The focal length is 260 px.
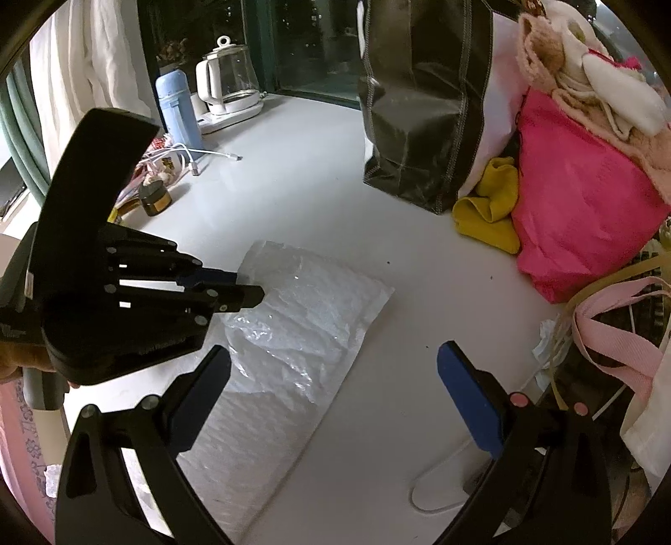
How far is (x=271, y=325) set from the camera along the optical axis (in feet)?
0.69

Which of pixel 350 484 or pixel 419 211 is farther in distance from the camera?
pixel 419 211

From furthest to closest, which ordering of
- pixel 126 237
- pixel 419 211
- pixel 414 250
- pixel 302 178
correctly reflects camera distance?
pixel 302 178, pixel 419 211, pixel 414 250, pixel 126 237

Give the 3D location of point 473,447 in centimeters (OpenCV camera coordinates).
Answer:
(11.2, 13.7, 15.0)

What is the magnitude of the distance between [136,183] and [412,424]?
0.55 m

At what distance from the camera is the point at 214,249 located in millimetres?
280

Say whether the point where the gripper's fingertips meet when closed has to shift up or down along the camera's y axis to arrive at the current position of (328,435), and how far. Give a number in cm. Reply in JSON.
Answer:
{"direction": "down", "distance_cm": 8.2}

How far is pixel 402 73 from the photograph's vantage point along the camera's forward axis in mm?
216

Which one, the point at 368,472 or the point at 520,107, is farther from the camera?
the point at 520,107

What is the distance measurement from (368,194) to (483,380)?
0.991 ft

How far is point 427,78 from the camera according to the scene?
0.675 feet

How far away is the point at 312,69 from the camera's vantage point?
0.61 m

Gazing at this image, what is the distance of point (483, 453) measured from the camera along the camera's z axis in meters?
0.14

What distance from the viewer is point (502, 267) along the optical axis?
0.26 meters

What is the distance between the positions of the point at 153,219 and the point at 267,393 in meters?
0.33

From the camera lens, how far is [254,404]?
0.586ft

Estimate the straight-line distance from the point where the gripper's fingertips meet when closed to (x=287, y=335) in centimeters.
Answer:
9.0

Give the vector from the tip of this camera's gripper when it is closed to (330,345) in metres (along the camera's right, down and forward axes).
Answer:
(-0.004, 0.021, 0.081)

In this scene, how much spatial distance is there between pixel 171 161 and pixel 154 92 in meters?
0.38

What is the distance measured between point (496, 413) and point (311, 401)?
0.489ft

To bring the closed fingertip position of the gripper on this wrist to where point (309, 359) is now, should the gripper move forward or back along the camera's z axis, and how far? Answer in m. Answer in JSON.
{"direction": "forward", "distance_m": 0.074}

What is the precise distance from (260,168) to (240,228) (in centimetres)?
15.0

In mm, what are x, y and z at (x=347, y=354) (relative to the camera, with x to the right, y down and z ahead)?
(11, 64, 206)

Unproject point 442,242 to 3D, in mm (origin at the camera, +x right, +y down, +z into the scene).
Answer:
(128, -40, 282)

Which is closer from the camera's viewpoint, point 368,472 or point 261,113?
point 368,472

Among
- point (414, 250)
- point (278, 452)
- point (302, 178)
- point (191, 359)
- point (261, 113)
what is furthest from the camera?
point (261, 113)

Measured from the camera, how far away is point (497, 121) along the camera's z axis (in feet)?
0.71
